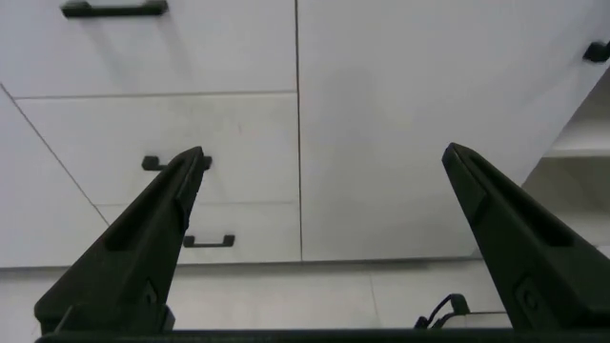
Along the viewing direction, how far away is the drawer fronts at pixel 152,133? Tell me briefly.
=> In this image, the depth of the drawer fronts at pixel 152,133 is roughly 44 centimetres.
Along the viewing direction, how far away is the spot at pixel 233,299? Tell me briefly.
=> In this image, the depth of the spot at pixel 233,299 is roughly 73 centimetres.
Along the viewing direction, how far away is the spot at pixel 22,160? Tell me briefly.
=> In this image, the depth of the spot at pixel 22,160 is roughly 48 centimetres.
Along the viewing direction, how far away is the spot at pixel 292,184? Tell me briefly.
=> In this image, the depth of the spot at pixel 292,184 is roughly 52 centimetres.
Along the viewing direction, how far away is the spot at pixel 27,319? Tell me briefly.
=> In this image, the depth of the spot at pixel 27,319 is roughly 69 centimetres.
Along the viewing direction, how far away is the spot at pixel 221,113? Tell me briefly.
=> In this image, the depth of the spot at pixel 221,113 is roughly 42 centimetres.
